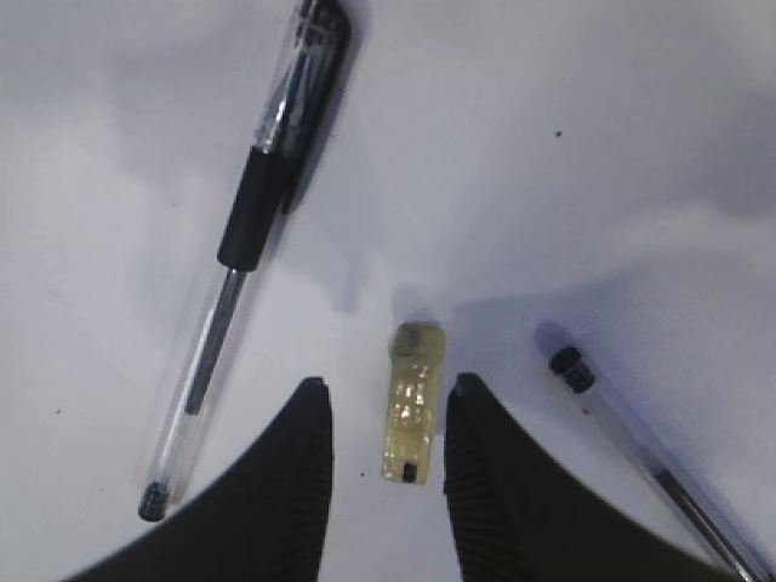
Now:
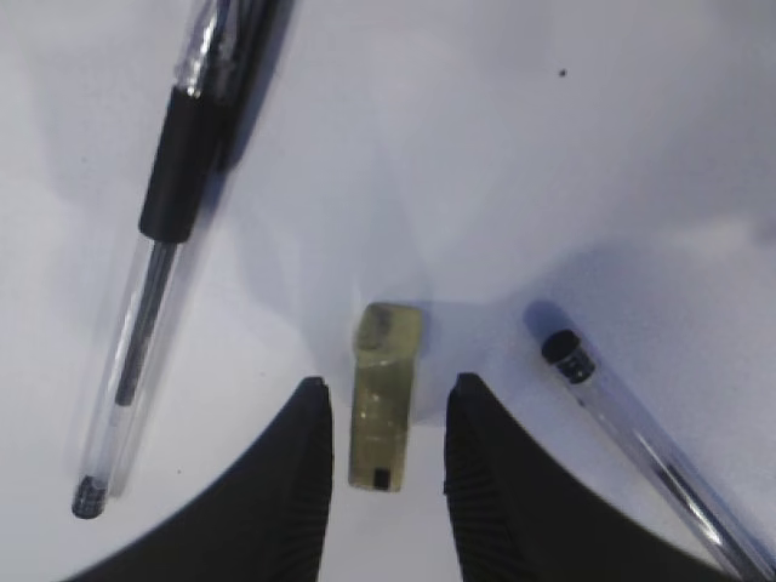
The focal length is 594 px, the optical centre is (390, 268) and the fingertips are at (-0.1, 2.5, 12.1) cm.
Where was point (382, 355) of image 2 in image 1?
[414, 361]
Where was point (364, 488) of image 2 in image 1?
[394, 480]
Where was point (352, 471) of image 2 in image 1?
[384, 464]
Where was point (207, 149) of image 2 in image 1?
[276, 196]
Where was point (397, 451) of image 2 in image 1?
[423, 447]
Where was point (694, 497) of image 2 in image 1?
[689, 500]
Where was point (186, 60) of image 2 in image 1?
[263, 125]
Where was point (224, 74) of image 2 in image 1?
[293, 136]
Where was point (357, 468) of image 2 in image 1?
[388, 462]
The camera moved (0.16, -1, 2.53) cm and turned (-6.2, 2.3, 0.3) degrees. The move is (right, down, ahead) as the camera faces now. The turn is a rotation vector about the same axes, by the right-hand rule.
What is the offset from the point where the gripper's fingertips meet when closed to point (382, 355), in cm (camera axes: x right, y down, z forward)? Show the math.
Match in image 1: (414, 361)
Lens distortion: small
Without the rotation = (414, 361) rotated by (6.2, -2.3, -0.3) degrees = (390, 296)
Shift in y = 296 − 355 = -59 px
Pixels from centre = 296 − 268 = 28 px
Depth = (focal length × move down − pixels from centre × move ahead) / shift = (594 × (-1) − 28 × 2.53) / (-59) = (-594 − 70.84) / (-59) = -664.84 / (-59) = 11.3 cm
Right of the camera = (x − centre x) × depth / focal length = (382 − 390) × 11.3 / 594 = -0.2 cm
Down from the camera = (y − centre y) × depth / focal length = (355 − 268) × 11.3 / 594 = 1.7 cm
From the fingertips = (right, down, depth) − fingertips = (-0.2, 1.7, 11.3) − (-0.1, 2.5, 12.1) = (-0.1, -0.8, -0.8) cm
Would the fingertips close on that exact spot? maybe
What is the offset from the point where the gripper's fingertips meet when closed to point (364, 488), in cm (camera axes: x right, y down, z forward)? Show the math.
Match in image 1: (394, 480)
Lens distortion: small
Without the rotation = (394, 480) rotated by (6.2, -2.3, -0.3) degrees = (371, 410)
Shift in y = 410 − 488 = -78 px
Pixels from centre = 410 − 268 = 142 px
Depth = (focal length × move down − pixels from centre × move ahead) / shift = (594 × (-1) − 142 × 2.53) / (-78) = (-594 − 359.26) / (-78) = -953.26 / (-78) = 12.2 cm
Right of the camera = (x − centre x) × depth / focal length = (364 − 390) × 12.2 / 594 = -0.5 cm
Down from the camera = (y − centre y) × depth / focal length = (488 − 268) × 12.2 / 594 = 4.5 cm
From the fingertips = (right, down, depth) − fingertips = (-0.5, 4.5, 12.2) − (-0.1, 2.5, 12.1) = (-0.4, 2.0, 0.1) cm
Would the fingertips close on that exact spot? no
